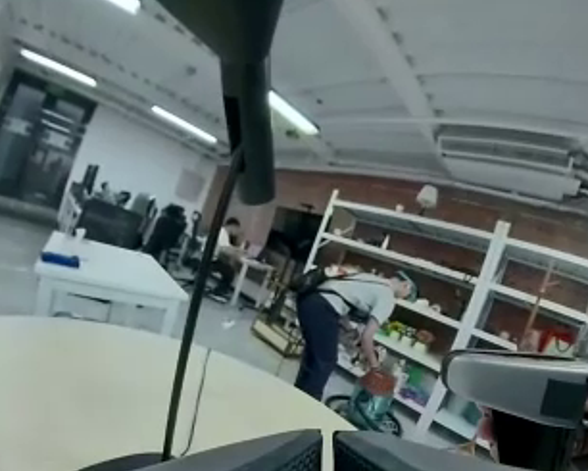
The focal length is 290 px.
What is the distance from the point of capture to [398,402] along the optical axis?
96.30 inches

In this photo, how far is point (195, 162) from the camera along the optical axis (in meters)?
5.720

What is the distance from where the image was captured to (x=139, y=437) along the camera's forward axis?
35.0cm

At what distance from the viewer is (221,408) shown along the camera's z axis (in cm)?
50.7

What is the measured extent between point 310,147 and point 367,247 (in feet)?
6.952

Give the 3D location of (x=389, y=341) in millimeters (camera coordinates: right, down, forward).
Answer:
(983, 1080, 2749)

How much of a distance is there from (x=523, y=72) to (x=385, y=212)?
1879 millimetres

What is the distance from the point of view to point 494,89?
1983 mm

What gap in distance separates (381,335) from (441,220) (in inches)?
62.57

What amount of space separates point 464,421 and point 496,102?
2.877 metres

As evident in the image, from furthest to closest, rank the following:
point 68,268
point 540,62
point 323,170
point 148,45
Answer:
point 323,170 → point 148,45 → point 540,62 → point 68,268

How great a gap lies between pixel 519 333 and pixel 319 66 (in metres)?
3.299

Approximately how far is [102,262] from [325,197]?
3737mm

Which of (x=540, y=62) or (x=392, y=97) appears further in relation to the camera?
(x=392, y=97)

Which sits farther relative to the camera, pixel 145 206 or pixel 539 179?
pixel 145 206

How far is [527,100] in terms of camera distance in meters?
1.871

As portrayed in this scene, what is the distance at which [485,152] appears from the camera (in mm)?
2454

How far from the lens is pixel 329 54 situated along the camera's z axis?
2546mm

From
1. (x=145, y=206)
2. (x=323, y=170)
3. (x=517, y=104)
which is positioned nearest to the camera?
(x=517, y=104)

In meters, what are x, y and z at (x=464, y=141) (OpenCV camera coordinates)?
(1.613, -0.973, 2.549)

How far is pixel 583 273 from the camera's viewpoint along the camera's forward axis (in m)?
1.852

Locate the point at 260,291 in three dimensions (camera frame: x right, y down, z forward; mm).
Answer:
(-565, 908, 4719)

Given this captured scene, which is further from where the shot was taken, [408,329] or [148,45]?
[148,45]
